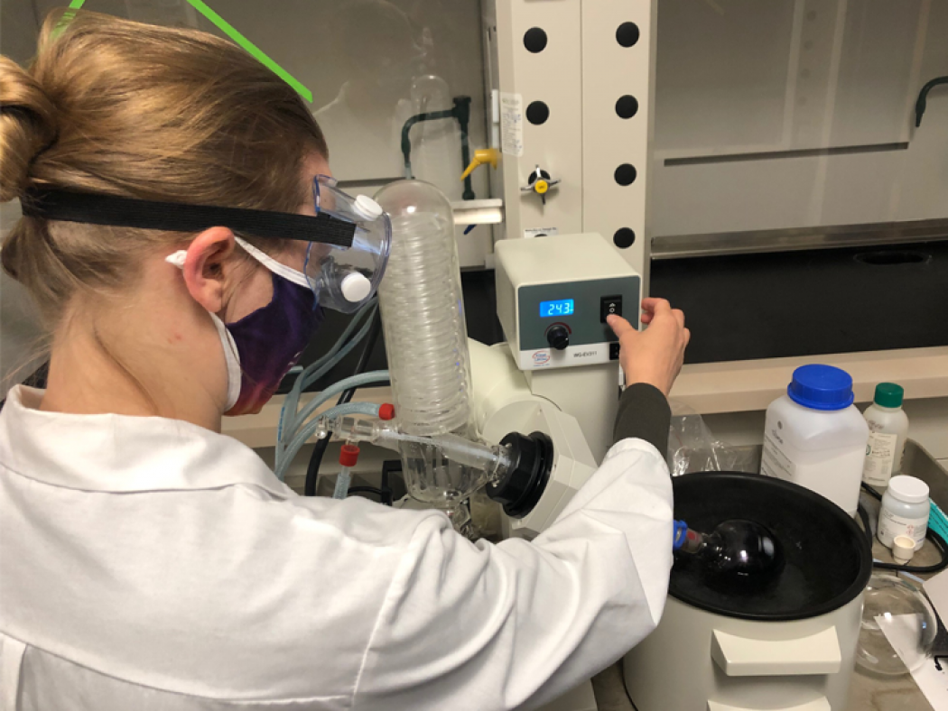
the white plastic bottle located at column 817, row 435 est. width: 11.4 centimetres
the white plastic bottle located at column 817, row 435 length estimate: 16.7 centimetres
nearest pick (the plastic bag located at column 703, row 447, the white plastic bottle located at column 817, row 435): the white plastic bottle
